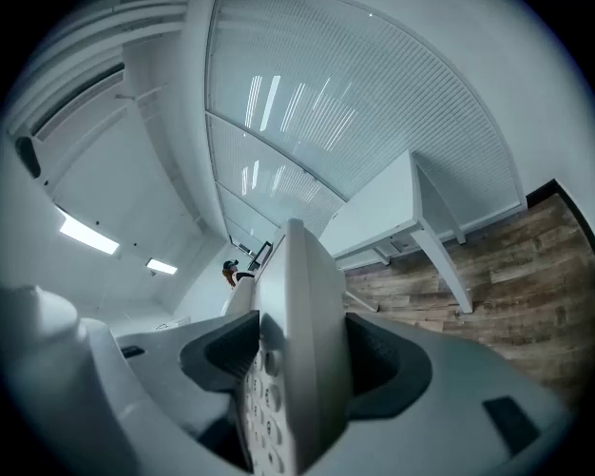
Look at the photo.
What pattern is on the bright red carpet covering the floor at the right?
It's brown wood-look flooring, not red carpet.
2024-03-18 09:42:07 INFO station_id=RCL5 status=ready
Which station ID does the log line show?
The station ID in the log line is RCL5.
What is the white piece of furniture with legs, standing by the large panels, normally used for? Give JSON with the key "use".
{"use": "putting things on or working at"}
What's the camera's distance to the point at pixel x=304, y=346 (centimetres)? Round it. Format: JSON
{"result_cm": 7}
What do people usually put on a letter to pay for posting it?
A postage stamp
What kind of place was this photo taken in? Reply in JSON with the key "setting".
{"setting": "indoor room"}
